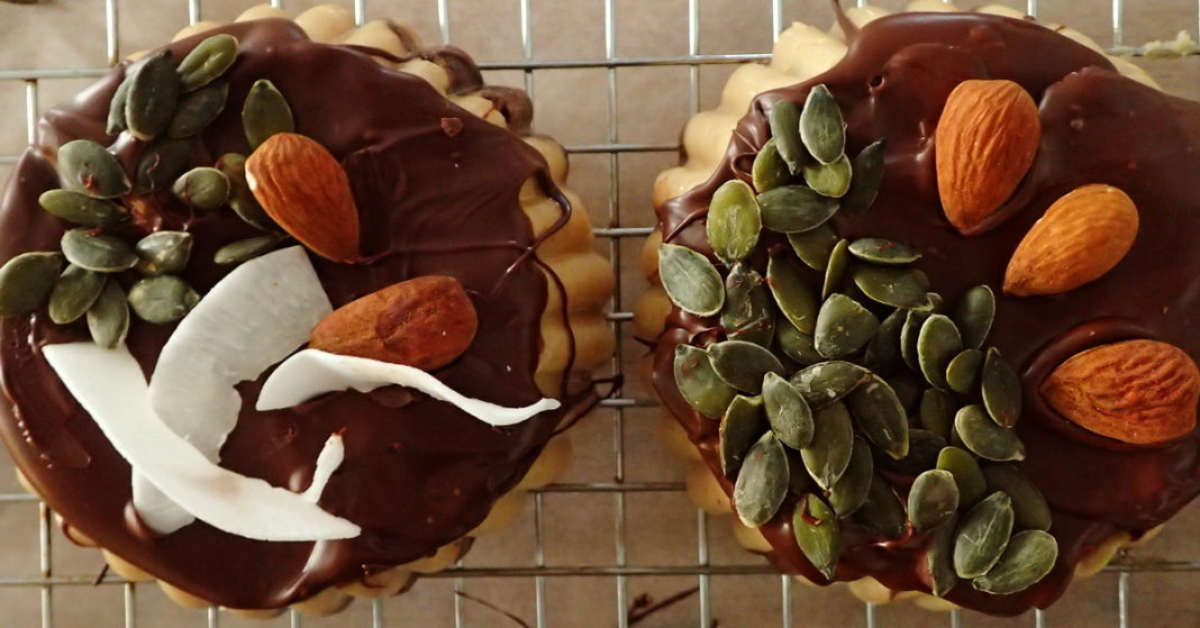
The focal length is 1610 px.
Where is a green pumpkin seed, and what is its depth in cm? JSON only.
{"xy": [761, 482], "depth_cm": 21.0}
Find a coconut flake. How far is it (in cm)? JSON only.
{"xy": [183, 460], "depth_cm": 21.2}
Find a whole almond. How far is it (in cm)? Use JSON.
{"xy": [403, 325], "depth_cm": 20.9}
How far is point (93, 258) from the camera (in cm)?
21.3
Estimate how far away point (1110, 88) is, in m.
0.214
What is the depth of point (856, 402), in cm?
21.1
